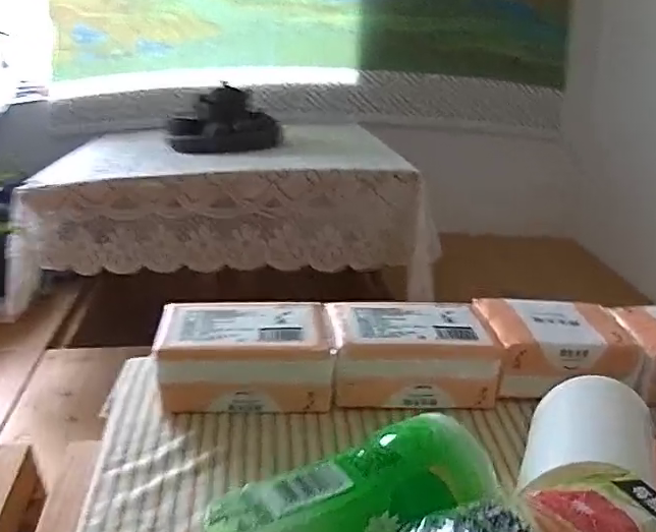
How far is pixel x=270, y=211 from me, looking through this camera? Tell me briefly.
It's about 3.5 feet away.

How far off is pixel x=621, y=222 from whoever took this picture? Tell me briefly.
The camera is 5.3 feet from pixel x=621, y=222.

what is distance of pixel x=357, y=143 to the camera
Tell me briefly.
Roughly 4.4 feet from the viewpoint.

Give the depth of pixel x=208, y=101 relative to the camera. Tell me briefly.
Pixel x=208, y=101 sits about 4.1 feet away.

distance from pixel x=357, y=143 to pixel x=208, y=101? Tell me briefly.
They're about 1.1 feet apart.

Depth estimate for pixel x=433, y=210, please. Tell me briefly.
Somewhere near 6.1 feet.

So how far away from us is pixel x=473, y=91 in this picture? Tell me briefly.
Roughly 5.7 feet from the viewpoint.

